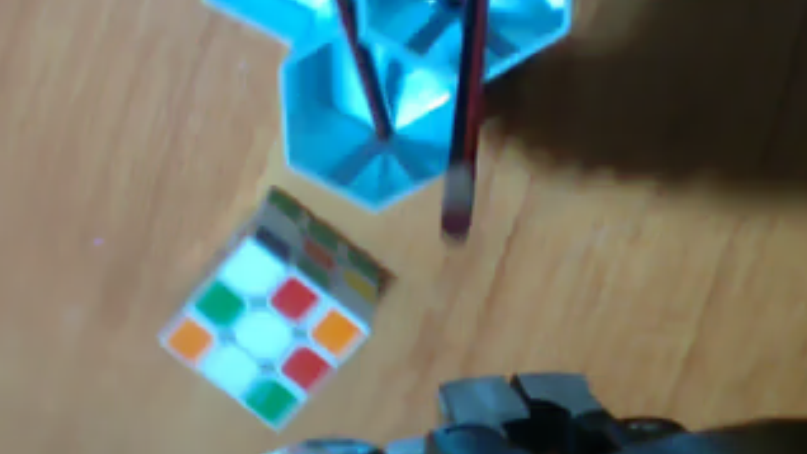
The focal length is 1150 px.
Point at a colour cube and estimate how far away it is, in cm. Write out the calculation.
Pixel: (272, 325)
Endpoints: (222, 389), (340, 237)
Span in pixels = √((340 - 222)² + (389 - 237)²) = 192 px
True span ≈ 7.3 cm
Depth = focal length · true span / span in pixels = 1150 · 7.3 / 192 = 43.7 cm
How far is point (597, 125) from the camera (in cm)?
42.8
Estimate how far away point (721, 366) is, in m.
0.452
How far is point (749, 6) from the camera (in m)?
0.408
